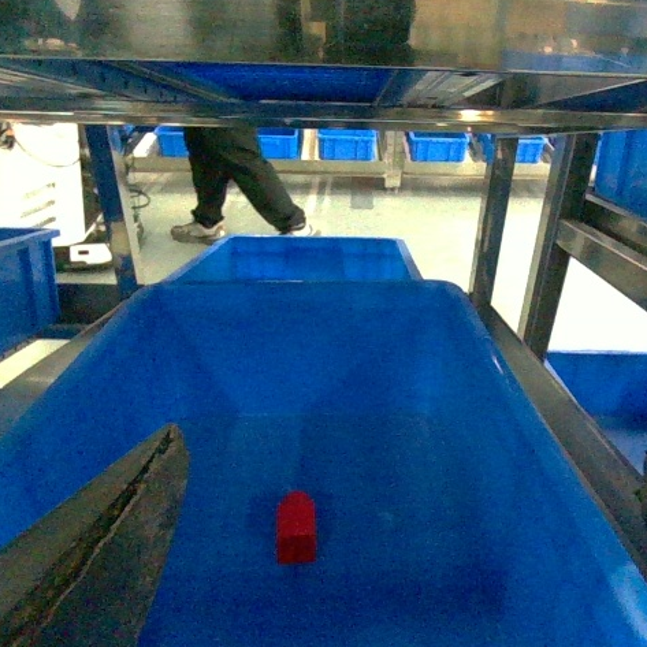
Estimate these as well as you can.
Need the vertical delta between the gripper's pointing axis and the red block near (296, 516) in tool coordinates. Write numbers in words.
down twenty-nine centimetres
My fingers vs the red block near (296, 516): how far apart, left to right? Write numbers in words.
left six centimetres
How far is the red block near (296, 516) beyond where the jaws currently end, along the gripper axis? Write numbers in words.
twenty-four centimetres
